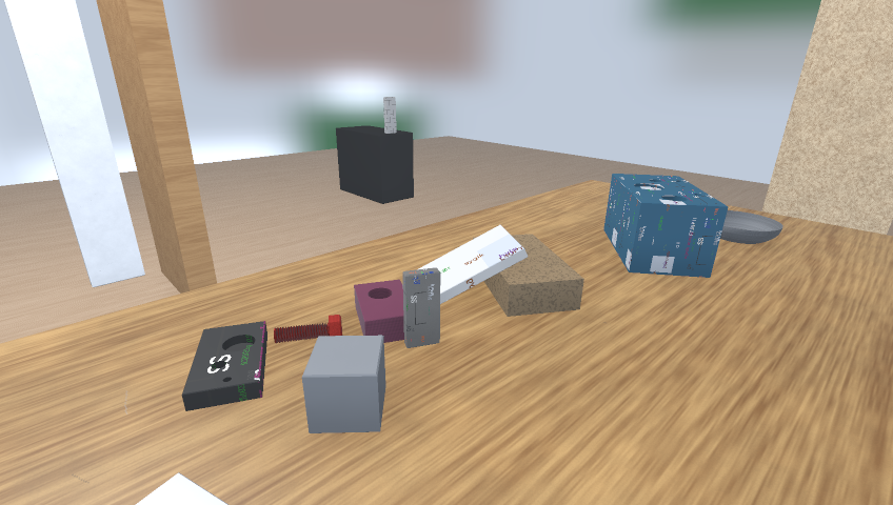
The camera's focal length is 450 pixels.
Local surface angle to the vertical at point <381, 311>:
90°
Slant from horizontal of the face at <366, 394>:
90°
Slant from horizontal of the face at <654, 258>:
90°
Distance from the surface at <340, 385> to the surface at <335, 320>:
9.9 centimeters
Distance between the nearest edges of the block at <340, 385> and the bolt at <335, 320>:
4.7 centimeters
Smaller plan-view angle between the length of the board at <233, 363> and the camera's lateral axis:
72°
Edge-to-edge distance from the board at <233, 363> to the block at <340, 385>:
3.7 centimeters
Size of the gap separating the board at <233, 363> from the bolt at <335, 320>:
0.6 centimeters
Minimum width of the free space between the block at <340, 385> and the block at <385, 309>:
4.9 centimeters
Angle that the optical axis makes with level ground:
22°
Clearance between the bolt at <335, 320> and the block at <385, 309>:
1.5 centimeters
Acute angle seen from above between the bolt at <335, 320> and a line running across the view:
13°
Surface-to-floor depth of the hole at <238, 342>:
0.7 centimeters
